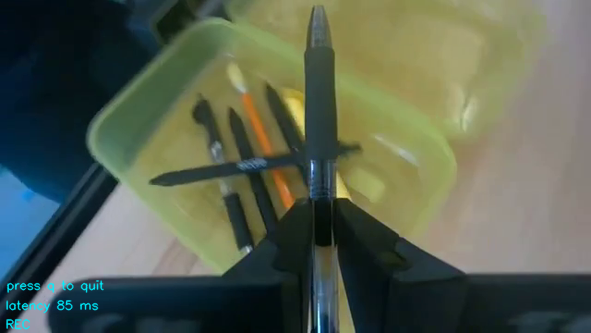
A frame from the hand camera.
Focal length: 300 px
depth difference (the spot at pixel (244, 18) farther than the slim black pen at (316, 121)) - 16.8 cm
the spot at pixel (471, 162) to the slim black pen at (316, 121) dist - 15.1 cm
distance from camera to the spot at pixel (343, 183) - 20.1 cm
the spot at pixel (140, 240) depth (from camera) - 21.4 cm
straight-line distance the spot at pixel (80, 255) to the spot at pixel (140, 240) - 4.7 cm
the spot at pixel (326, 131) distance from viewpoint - 10.1 cm
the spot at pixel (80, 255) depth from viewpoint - 21.7 cm
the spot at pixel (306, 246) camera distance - 7.4 cm
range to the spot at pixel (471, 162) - 20.1 cm
